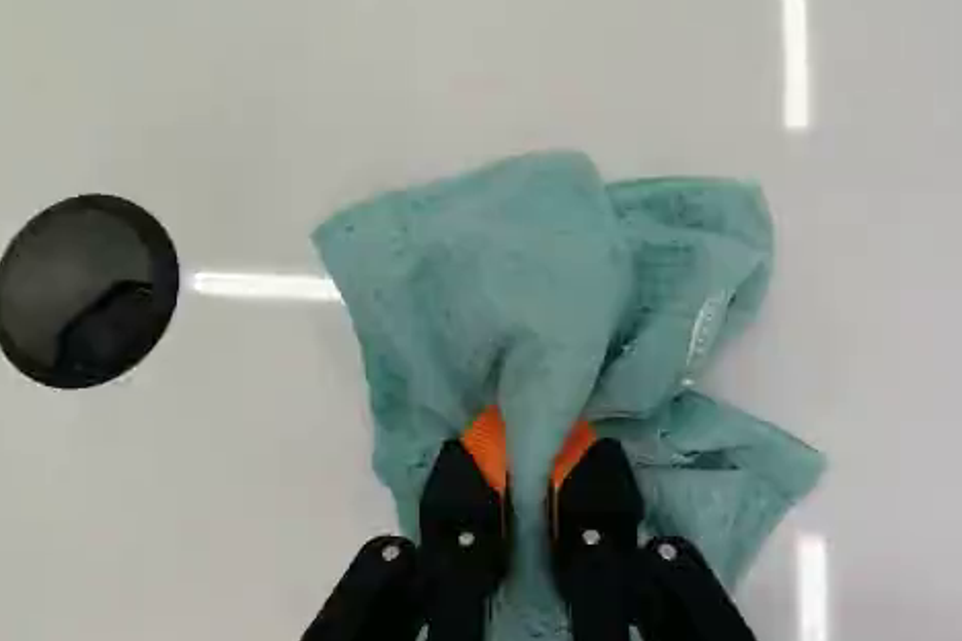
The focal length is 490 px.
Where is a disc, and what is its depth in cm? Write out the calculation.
Position in the image: (83, 294)
Edges: (12, 363), (154, 221)
Span in the image = sqrt((154 - 12)**2 + (363 - 221)**2) = 201 px
Physical span ~ 9.0 cm
Distance = focal length * physical span / span in the image = 490 * 9.0 / 201 = 21.9 cm
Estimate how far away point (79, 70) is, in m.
0.24
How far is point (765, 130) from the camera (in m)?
0.23
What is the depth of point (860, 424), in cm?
20.9
